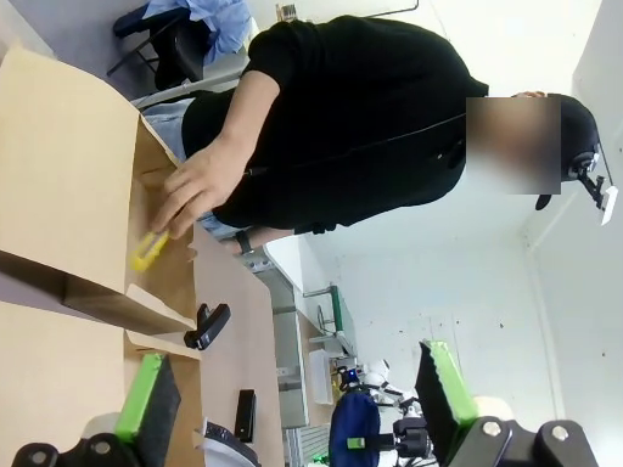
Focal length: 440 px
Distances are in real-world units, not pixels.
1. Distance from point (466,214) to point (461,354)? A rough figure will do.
It comes to 1.3 m.
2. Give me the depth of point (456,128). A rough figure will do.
Close to 0.8 m.
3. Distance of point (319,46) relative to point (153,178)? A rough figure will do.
approx 0.3 m
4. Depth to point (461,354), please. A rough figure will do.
Around 3.6 m.
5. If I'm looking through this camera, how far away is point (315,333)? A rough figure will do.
About 2.4 m.
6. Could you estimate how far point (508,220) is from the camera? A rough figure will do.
3.9 m from the camera.
